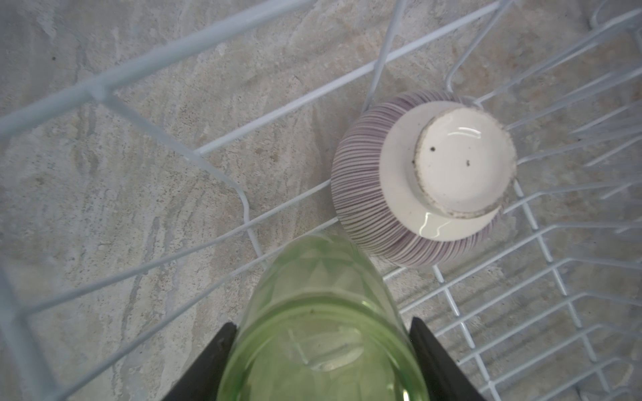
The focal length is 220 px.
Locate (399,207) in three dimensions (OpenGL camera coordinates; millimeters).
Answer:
(43, -1, -116)

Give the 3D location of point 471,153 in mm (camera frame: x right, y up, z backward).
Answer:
(75, 23, -107)

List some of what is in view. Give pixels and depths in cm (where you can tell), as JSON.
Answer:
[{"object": "green tumbler", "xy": [323, 277]}, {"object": "striped bowl", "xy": [423, 176], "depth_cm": 10.4}]

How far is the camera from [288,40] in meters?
0.187

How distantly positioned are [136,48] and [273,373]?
0.791 ft

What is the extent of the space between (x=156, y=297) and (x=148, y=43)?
192mm

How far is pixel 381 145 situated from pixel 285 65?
0.119 m

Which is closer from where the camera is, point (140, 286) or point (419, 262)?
point (419, 262)

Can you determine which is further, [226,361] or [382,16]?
[382,16]

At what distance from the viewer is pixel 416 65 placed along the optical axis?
192 millimetres

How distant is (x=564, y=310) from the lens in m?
0.192

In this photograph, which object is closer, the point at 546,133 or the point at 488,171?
the point at 488,171

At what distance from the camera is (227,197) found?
0.597 feet

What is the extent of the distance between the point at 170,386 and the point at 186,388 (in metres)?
0.161

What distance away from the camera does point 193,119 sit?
182 mm

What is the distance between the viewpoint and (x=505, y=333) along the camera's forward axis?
0.188 meters

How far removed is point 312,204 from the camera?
18.5 cm

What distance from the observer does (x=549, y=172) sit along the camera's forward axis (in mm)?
194
